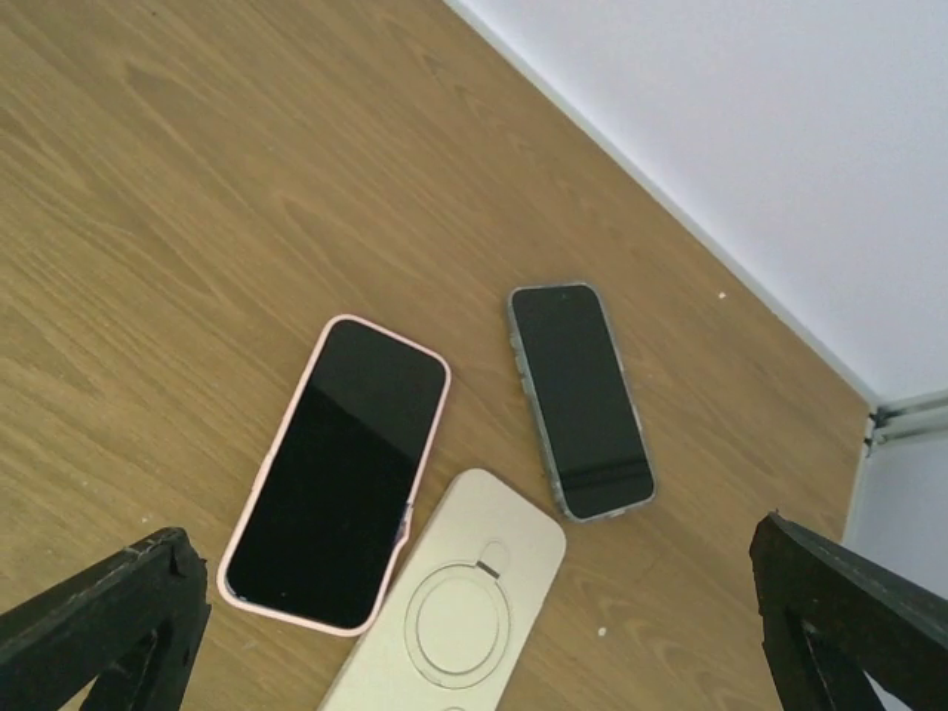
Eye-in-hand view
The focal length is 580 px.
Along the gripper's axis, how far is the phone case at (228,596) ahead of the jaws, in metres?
About 0.106 metres, forward only.
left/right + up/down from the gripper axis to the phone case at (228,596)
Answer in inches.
It's 4.2 inches to the left and 5.1 inches down.
